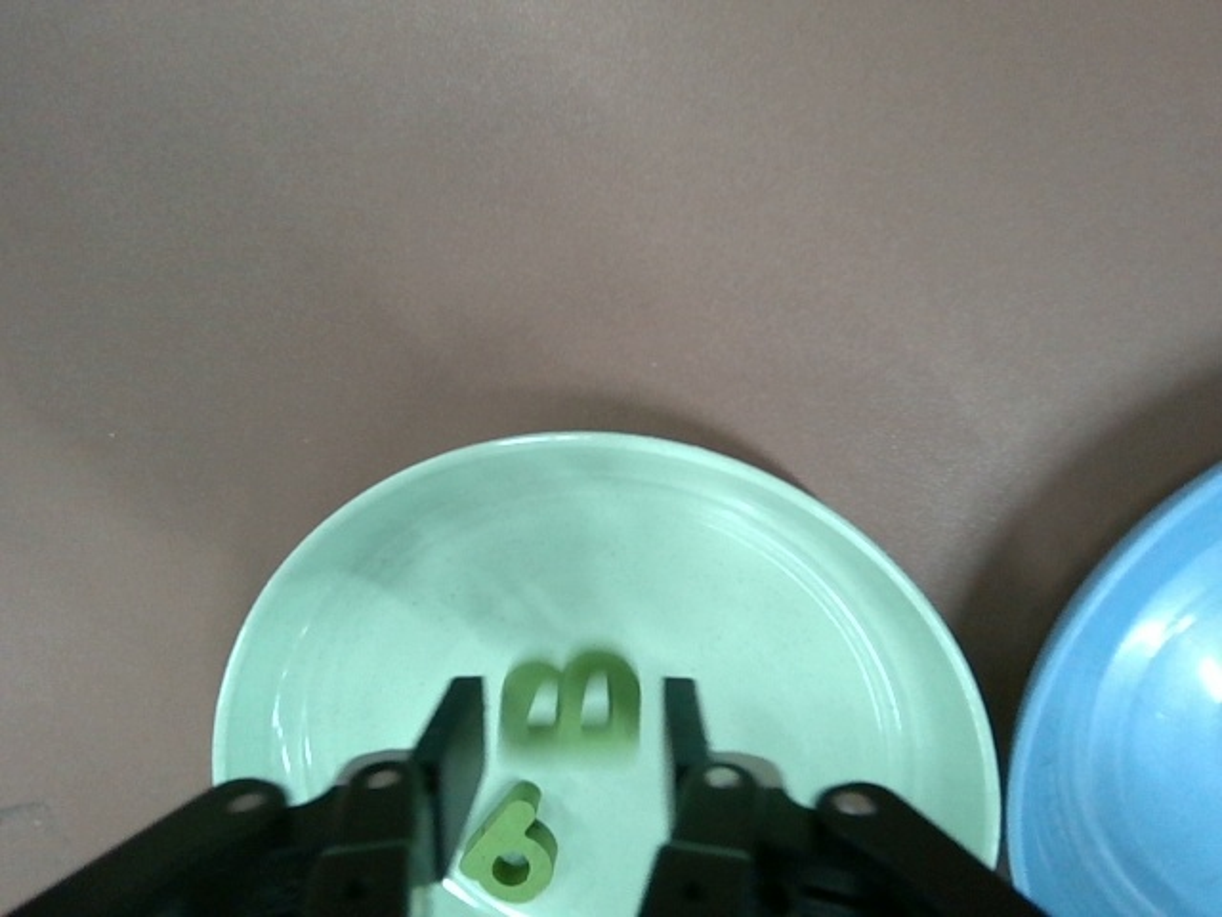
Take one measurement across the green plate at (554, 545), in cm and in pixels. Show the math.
True size ≈ 17.9 cm
Opposite edges: (226, 674), (969, 674)
Size in pixels = 969 - 226 = 743 px
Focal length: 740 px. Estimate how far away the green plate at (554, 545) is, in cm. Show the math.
Depth = focal length · true size / size in pixels = 740 · 17.9 / 743 = 17.8 cm
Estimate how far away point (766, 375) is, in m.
0.186
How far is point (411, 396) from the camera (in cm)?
19.6
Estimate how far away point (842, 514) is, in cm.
19.1
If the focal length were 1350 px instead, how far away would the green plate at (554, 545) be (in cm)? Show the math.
Depth = focal length · true size / size in pixels = 1350 · 17.9 / 743 = 32.5 cm
